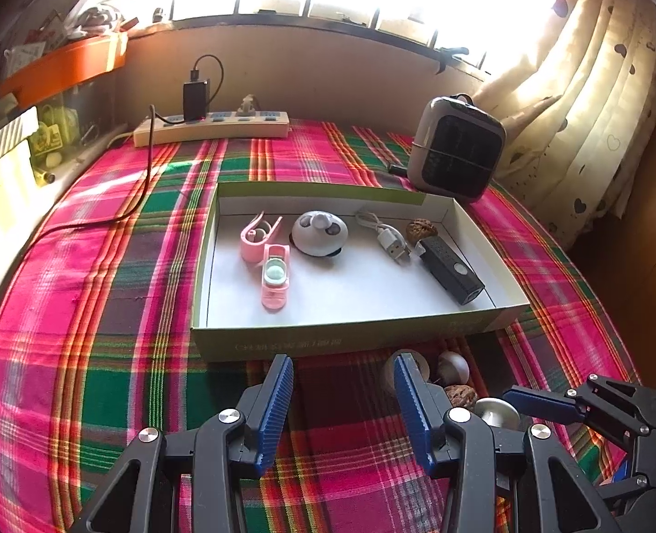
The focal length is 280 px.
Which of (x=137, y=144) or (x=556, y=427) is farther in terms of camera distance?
(x=137, y=144)

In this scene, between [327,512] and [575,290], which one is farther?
[575,290]

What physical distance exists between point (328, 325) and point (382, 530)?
116 millimetres

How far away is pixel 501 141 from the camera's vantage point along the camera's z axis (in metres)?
0.284

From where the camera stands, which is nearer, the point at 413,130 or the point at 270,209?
the point at 270,209

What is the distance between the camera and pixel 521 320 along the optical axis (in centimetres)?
21.9

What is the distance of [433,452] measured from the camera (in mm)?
62

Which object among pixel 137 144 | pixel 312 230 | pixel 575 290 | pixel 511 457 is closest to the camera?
pixel 511 457

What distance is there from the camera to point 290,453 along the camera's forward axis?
0.399ft

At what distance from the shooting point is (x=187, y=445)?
0.064 meters

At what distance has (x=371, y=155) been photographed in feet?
1.358

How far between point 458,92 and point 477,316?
0.593 meters

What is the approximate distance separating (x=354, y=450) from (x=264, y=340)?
0.077 meters

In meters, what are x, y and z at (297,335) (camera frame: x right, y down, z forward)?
(-0.016, 0.035, 0.141)

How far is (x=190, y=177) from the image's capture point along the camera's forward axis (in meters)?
0.286

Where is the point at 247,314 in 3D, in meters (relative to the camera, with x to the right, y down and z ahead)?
(-0.052, 0.030, 0.174)

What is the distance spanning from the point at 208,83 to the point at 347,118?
0.996 feet

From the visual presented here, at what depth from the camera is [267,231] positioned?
0.737ft

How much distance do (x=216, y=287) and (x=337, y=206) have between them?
0.134 m

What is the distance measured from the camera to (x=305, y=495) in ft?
0.348

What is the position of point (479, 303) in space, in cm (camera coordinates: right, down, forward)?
(13.2, 3.1, 22.1)

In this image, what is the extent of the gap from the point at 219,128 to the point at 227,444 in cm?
42.1

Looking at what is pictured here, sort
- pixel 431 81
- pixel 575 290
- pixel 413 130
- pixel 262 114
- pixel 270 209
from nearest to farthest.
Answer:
pixel 270 209
pixel 575 290
pixel 262 114
pixel 431 81
pixel 413 130
